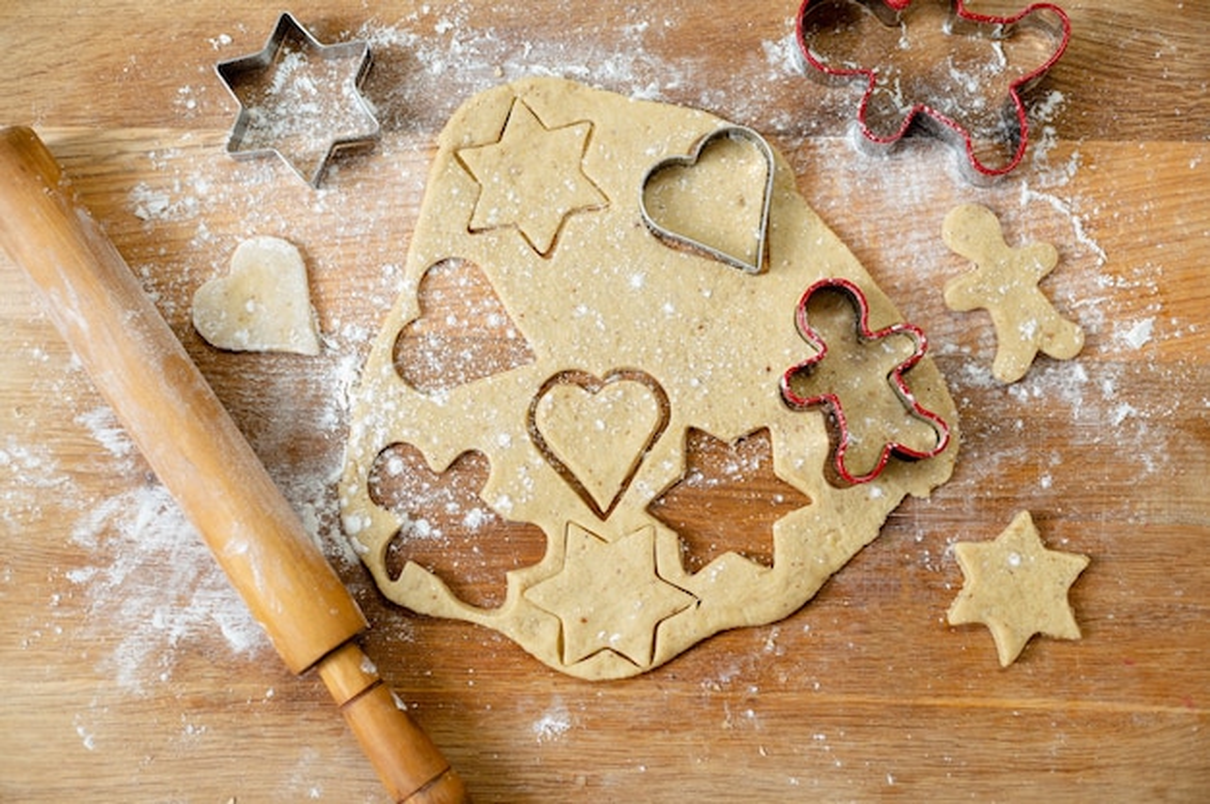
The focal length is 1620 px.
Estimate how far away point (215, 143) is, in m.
0.764
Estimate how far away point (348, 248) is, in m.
0.756
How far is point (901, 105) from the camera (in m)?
0.758
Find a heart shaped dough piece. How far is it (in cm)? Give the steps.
Position in the image: (600, 431)
Opposite edges: (551, 387), (634, 466)
Span in pixels = √((634 - 551)² + (466 - 387)²) = 115 px
True span ≈ 5.2 cm
Depth = focal length × true span / span in pixels = 1620 × 5.2 / 115 = 73.3 cm
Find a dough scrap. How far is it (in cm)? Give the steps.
Position in the image: (596, 339)
Opposite edges: (526, 84), (689, 646)
Span in pixels = √((689 - 526)² + (646 - 84)²) = 585 px
True span ≈ 26.7 cm
Depth = focal length × true span / span in pixels = 1620 × 26.7 / 585 = 73.9 cm
